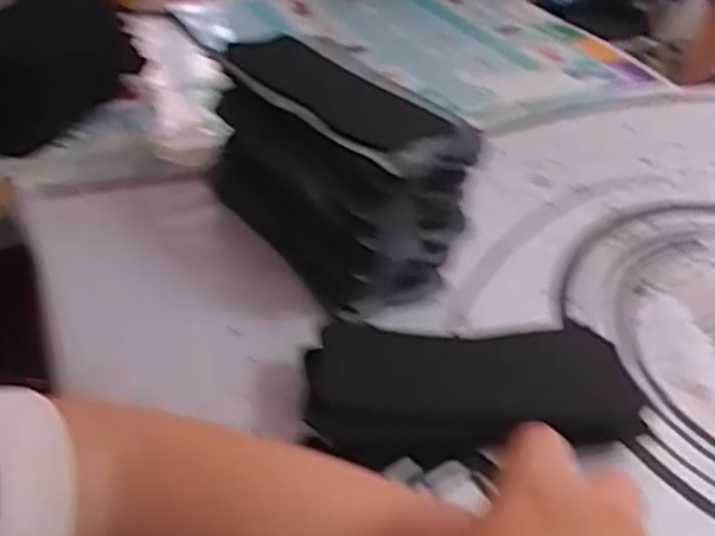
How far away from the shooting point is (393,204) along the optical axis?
48.3cm

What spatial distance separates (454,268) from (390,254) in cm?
8.8

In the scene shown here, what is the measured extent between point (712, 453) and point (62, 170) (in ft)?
1.928

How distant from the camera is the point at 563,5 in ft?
6.750

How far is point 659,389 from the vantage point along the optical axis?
0.501 meters

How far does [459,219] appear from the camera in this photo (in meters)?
0.528

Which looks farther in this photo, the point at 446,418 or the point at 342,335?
the point at 342,335

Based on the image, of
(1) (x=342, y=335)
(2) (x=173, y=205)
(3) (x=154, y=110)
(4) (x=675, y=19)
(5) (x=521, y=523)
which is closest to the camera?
(5) (x=521, y=523)

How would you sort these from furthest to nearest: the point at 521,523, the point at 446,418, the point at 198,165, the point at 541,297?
the point at 198,165
the point at 541,297
the point at 446,418
the point at 521,523

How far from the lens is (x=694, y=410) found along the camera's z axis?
492mm

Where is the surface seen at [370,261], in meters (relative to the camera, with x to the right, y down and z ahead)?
(0.009, -0.005, 0.504)

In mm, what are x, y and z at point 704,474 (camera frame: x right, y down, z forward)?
(215, 128, 445)

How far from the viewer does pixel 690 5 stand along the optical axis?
2021 millimetres

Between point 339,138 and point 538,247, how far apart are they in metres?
0.223

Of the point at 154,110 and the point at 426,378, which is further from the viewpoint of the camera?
the point at 154,110

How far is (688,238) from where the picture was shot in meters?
0.650

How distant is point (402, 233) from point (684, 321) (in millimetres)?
239

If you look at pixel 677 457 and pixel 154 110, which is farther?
pixel 154 110

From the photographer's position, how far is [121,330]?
0.607 m

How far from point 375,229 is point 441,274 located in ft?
0.345

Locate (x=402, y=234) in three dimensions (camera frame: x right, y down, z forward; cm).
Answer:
(3.1, -2.3, 50.5)

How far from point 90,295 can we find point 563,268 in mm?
394

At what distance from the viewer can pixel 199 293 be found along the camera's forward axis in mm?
585
